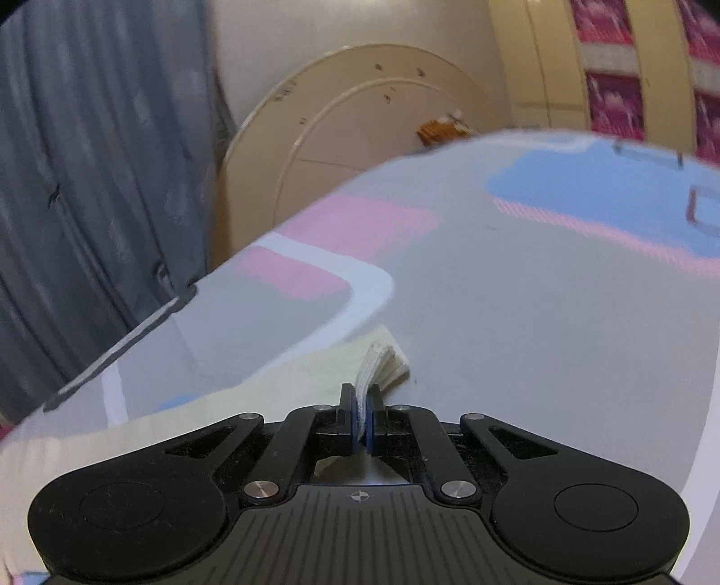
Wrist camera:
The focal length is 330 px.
Give me the range from the camera to pixel (585, 75).
[A] 632 millimetres
[B] 2804 millimetres
[C] 1332 millimetres
C
Guess how far pixel (134, 288) is from the lens.
[A] 941 millimetres
[B] 9710 millimetres
[C] 2049 millimetres
[D] 4461 millimetres
A
Estimate the real-world distance between pixel (265, 210) and pixel (311, 125).
[A] 394 millimetres
[B] 250 millimetres
A
